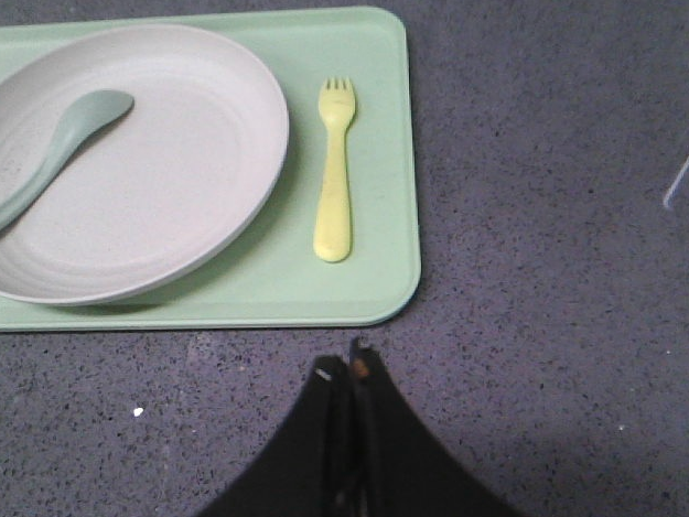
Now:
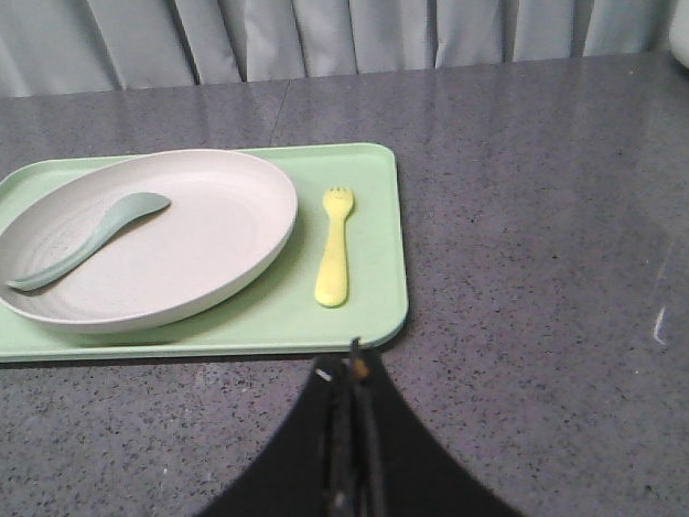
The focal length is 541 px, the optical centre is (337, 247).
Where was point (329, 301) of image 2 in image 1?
[330, 256]
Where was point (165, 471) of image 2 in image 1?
[166, 466]
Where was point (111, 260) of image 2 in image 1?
[75, 189]
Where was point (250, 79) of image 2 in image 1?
out of view
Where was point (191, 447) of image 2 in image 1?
[190, 438]
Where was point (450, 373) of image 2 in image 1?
[465, 350]
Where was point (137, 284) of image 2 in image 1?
[109, 225]
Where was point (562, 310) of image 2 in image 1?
[594, 267]
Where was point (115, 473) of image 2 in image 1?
[113, 468]
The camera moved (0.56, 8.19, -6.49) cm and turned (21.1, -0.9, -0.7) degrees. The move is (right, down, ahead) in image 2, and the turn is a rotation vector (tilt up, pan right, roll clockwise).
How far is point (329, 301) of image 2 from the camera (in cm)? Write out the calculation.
Same point in image 1: (330, 256)
Lens distortion: small
Corrected for the turn = (330, 256) rotated by (-21.1, 0.9, 0.7) degrees = (337, 466)
Disparity in y = 466 - 301 = 165 px
Pixels from centre = 466 - 247 = 219 px
Depth = (focal length * move down - pixels from centre * move ahead) / disparity = (541 * 8.19 - 219 * (-6.49)) / 165 = (4430.79 - (-1421.31)) / 165 = 5852.1 / 165 = 35.5 cm
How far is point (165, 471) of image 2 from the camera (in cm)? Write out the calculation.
Same point in image 1: (166, 466)
Lens distortion: small
Corrected for the turn = (166, 466) rotated by (-21.1, 0.9, 0.7) degrees = (126, 749)
Disparity in y = 749 - 471 = 278 px
Pixels from centre = 749 - 247 = 502 px
Depth = (focal length * move down - pixels from centre * move ahead) / disparity = (541 * 8.19 - 502 * (-6.49)) / 278 = (4430.79 - (-3257.98)) / 278 = 7688.77 / 278 = 27.7 cm
